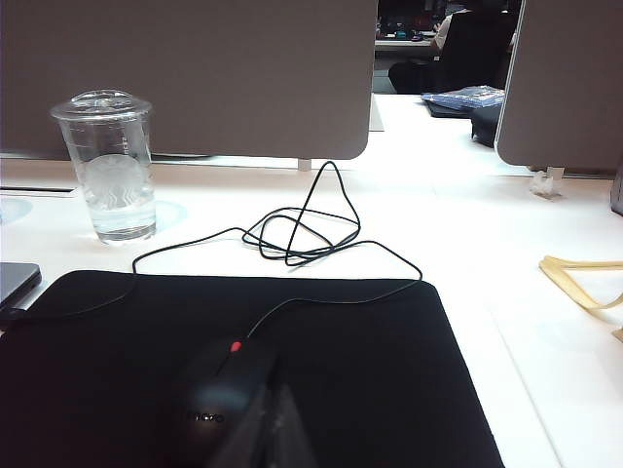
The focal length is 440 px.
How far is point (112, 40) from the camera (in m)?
0.64
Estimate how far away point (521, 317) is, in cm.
39.1
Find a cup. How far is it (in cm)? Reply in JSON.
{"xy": [104, 124], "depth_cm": 42.8}
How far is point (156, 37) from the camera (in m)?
0.64
